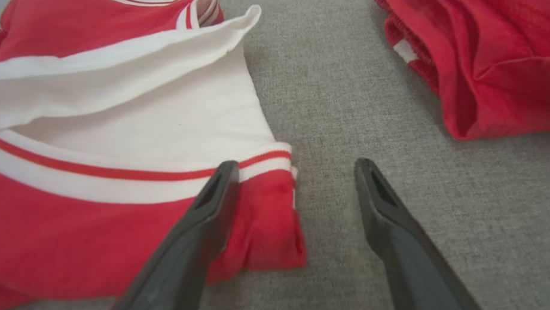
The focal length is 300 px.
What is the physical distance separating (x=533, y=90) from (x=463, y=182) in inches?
1.50

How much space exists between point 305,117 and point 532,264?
0.10 meters

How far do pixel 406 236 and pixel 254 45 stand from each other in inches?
5.44

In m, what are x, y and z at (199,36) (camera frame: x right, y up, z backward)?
(-0.036, 0.057, -0.148)

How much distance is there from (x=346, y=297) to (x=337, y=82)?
0.10 m

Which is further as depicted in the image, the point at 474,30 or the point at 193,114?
the point at 193,114

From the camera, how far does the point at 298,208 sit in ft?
0.34

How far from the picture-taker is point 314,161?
0.12m

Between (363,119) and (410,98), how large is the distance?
1.03 inches

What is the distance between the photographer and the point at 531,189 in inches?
3.75

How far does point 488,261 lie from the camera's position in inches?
3.32

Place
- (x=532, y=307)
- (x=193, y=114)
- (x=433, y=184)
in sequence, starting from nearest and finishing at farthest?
(x=532, y=307) → (x=433, y=184) → (x=193, y=114)

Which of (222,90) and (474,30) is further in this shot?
(222,90)

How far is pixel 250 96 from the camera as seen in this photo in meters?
0.14

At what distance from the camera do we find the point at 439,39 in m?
0.11

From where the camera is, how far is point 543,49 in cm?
8.3

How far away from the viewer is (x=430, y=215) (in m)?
0.10

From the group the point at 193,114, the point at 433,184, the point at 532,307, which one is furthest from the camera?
the point at 193,114

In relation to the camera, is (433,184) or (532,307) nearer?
(532,307)

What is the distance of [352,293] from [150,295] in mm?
56

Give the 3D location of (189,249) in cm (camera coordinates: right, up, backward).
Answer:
(-2.1, -2.3, -7.3)

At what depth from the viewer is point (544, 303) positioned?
0.246 feet

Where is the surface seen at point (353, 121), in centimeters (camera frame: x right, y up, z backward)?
(3.4, 1.4, -12.6)
